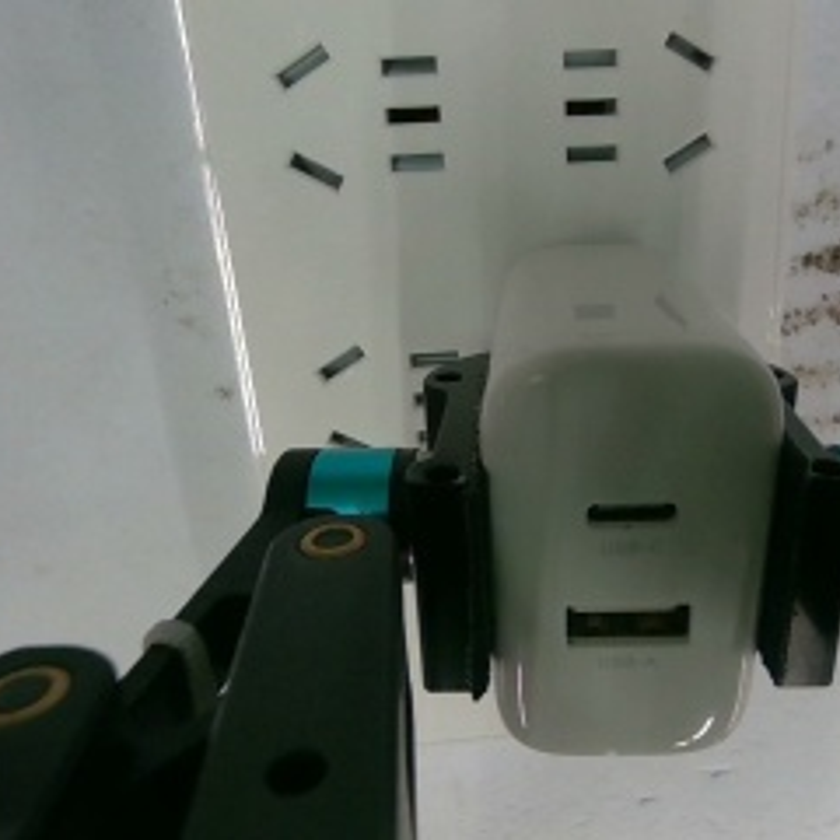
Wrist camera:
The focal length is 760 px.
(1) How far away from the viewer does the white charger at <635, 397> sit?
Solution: 0.077m
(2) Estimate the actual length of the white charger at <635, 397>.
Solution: 0.070m
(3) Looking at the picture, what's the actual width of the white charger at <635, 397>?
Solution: 0.030m
